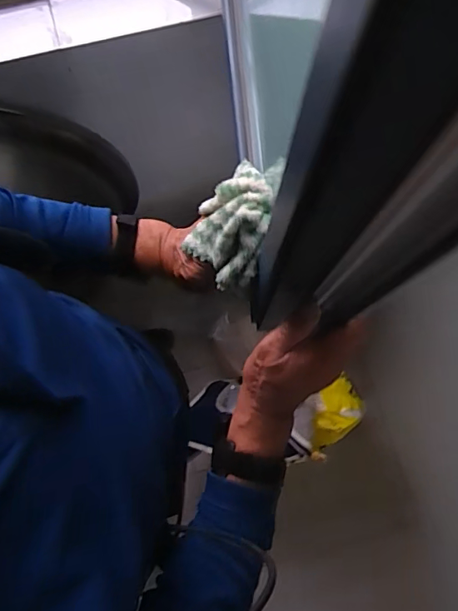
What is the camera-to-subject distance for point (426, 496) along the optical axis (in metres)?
1.434

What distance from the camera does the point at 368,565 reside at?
135.3 cm

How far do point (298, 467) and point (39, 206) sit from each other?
1368mm

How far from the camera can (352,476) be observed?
1.557 metres

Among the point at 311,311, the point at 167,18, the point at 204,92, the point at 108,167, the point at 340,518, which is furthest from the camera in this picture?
the point at 340,518

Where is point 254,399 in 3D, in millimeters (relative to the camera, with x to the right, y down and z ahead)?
(24, 88, 453)

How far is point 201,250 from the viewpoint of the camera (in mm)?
483

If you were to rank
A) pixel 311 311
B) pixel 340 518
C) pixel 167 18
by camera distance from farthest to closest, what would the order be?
pixel 340 518 → pixel 167 18 → pixel 311 311

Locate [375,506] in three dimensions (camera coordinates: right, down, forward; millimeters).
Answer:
(447, 612, 1461)

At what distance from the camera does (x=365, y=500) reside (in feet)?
4.877

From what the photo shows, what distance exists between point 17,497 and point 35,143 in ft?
2.515

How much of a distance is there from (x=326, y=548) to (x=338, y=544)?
3.9cm

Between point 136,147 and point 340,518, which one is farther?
point 340,518

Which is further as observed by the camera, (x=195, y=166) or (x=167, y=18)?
(x=195, y=166)

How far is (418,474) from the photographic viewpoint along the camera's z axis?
4.876ft

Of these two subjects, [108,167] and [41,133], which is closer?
[41,133]

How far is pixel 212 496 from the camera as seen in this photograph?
44.7cm

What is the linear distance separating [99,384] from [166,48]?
60.9cm

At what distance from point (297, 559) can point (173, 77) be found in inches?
52.04

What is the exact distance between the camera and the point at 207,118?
2.904 feet

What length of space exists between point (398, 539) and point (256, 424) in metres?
1.187

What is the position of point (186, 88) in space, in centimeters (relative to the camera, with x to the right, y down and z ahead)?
(-7.4, -37.3, 82.7)

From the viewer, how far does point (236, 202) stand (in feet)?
1.429
